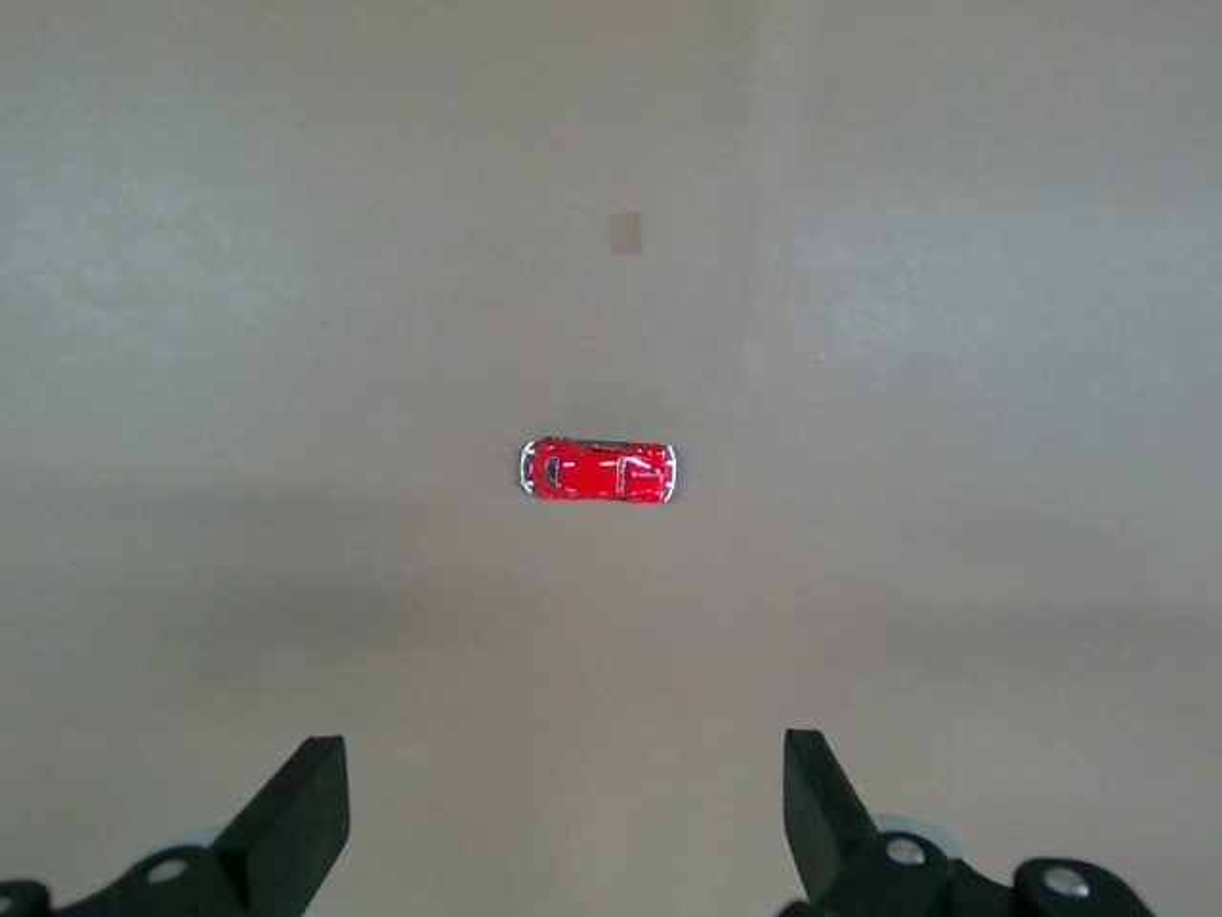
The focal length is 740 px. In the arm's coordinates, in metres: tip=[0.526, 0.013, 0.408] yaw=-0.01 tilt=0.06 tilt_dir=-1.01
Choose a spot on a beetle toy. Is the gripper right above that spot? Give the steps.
Beetle toy: pixel (596, 469)
Where the gripper would land: (586, 479)
Error right in the image ≈ 0.007 m
Error up in the image ≈ 0.008 m
Image right, in the arm's axes = (cos(yaw), sin(yaw)) = (cos(-0.01), sin(-0.01)) = (1.000, -0.010)
Image up, in the arm's axes = (-sin(yaw), cos(yaw)) = (0.010, 1.000)
Move = error right × image right + error up × image up = 0.007 × (1.000, -0.010) + 0.008 × (0.010, 1.000) = (0.007, 0.008) m
Goal = tip + move = (0.526, 0.013) + (0.007, 0.008) = (0.533, 0.021) m
Length of the move = √(0.007² + 0.008²) = 0.011 m
Lined up (within 0.02 m)? 0.011 < 0.02, so yes
